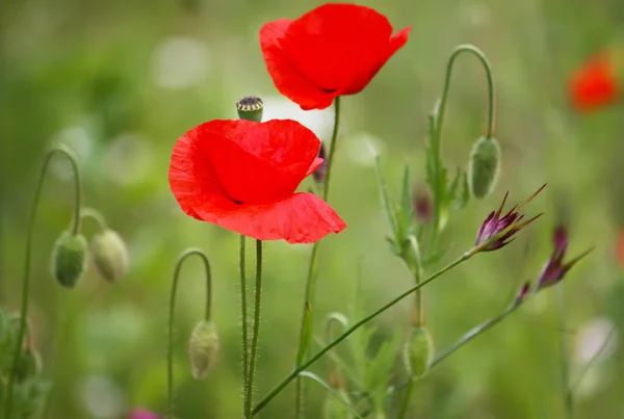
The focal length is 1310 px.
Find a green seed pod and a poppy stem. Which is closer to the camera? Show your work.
Green seed pod: pixel (484, 166), depth ~ 49.5 cm
Poppy stem: pixel (242, 313), depth ~ 43.1 cm
Depths: 43.1 < 49.5
Closer: poppy stem
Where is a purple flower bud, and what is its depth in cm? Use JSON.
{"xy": [502, 226], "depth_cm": 38.1}
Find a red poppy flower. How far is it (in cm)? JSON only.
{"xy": [252, 180], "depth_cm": 38.7}
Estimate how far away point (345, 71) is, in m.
0.426
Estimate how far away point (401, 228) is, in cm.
45.3
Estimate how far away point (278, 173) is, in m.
0.385
